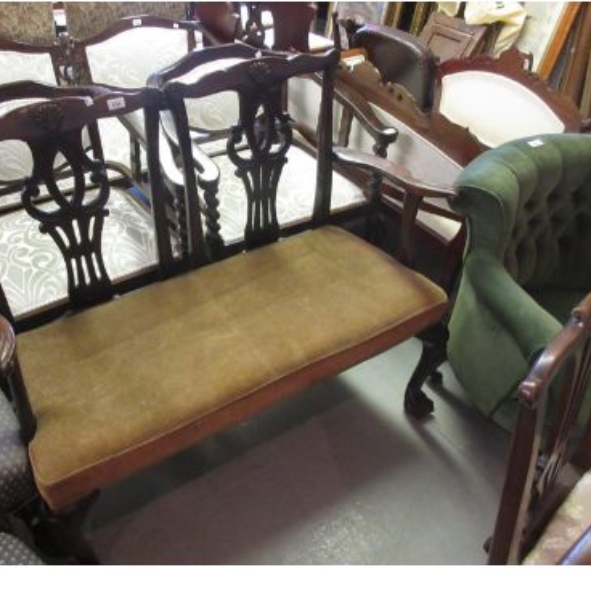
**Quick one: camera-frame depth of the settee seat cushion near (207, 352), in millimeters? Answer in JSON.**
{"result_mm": 1783}

